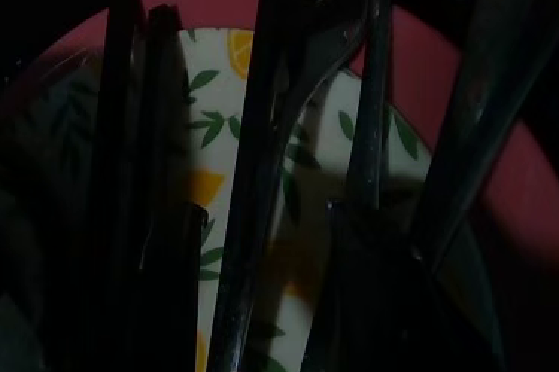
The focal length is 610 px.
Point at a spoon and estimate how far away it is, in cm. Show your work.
Position in the image: (504, 34)
Endpoints: (461, 62), (529, 91)
Size in pixels = √((529 − 461)² + (91 − 62)²) = 74 px
Real size ≈ 1.3 cm
Distance = focal length × real size ÷ size in pixels = 610 × 1.3 ÷ 74 = 10.7 cm
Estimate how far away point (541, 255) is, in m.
0.104
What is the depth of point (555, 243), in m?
0.103
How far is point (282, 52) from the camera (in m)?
0.144
